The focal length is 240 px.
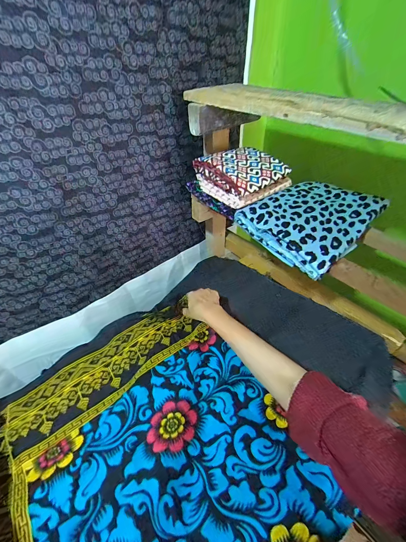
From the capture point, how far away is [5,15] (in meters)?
0.338

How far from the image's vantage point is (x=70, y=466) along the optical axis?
378 millimetres

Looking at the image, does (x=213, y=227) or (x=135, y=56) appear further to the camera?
(x=213, y=227)

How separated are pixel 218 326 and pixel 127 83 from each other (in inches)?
20.32

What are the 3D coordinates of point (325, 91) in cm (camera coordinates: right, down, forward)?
(30.8, -45.3, 61.2)

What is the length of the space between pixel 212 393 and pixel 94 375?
0.790 feet

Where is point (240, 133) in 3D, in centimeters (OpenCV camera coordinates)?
(11.5, -41.9, 74.0)

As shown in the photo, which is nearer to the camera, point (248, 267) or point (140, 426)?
point (140, 426)

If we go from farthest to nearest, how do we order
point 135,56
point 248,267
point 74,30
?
point 248,267, point 135,56, point 74,30

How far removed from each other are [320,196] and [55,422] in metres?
0.701

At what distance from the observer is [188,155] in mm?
646

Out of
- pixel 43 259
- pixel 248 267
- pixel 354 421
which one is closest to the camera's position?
pixel 354 421

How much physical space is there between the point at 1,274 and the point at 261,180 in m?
0.580

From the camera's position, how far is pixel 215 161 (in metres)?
0.526

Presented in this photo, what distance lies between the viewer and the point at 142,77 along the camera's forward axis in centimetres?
49.1

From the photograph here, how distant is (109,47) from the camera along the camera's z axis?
0.431 m

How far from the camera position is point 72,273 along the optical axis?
0.603 metres

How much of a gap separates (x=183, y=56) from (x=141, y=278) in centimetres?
58.7

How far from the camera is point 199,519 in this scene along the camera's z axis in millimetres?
321

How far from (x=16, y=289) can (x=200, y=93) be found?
586 millimetres

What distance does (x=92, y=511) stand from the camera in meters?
0.334

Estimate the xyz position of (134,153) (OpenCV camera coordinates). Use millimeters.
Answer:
(-159, -273, 564)

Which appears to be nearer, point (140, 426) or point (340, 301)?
point (140, 426)
